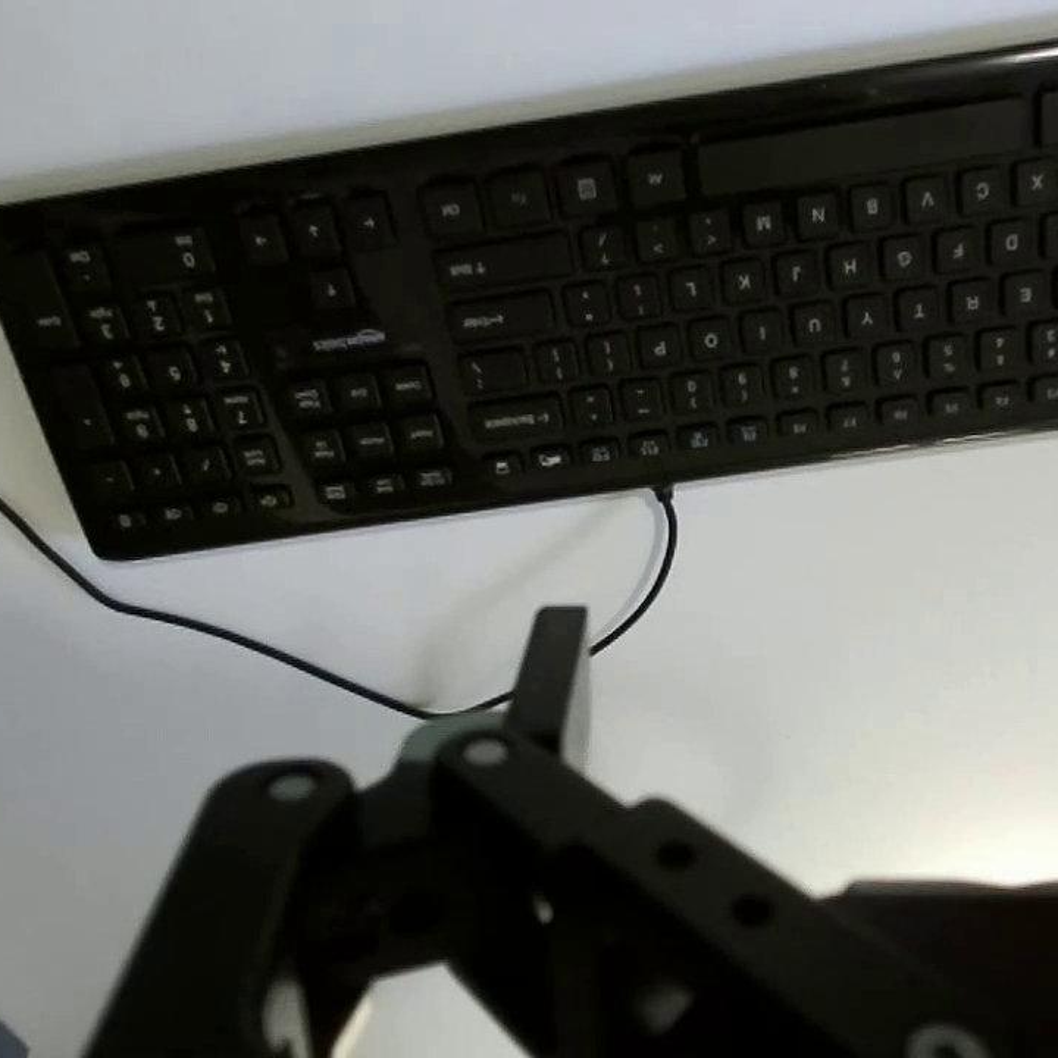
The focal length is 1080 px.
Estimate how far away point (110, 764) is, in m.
0.505
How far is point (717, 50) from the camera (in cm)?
36.2
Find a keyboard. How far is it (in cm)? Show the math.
Pixel: (833, 266)
Edges: (617, 109), (673, 482)
Apparent span = sqrt((673 - 617)**2 + (482 - 109)**2) = 377 px
True span ~ 13.5 cm
Depth = focal length * true span / apparent span = 1080 * 13.5 / 377 = 38.7 cm
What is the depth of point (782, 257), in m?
0.378
